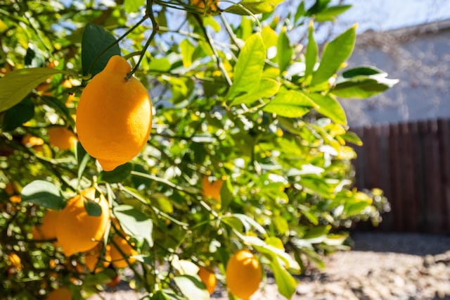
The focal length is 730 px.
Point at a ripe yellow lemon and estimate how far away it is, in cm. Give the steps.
Position in the image: (114, 115)
Endpoints: (111, 170), (118, 55)
Apparent span = √((118 − 111)² + (170 − 55)²) = 115 px
Physical span ≈ 9.8 cm
Distance = focal length × physical span / apparent span = 730 × 9.8 / 115 = 62.2 cm
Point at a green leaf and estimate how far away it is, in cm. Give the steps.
Position in the image: (248, 66)
Endpoints: (232, 98), (260, 34)
Apparent span = √((260 − 232)² + (98 − 34)²) = 70 px
Physical span ≈ 7.2 cm
Distance = focal length × physical span / apparent span = 730 × 7.2 / 70 = 75.1 cm
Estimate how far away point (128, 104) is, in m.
0.626
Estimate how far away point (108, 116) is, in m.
0.622
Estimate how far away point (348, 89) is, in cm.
87.3
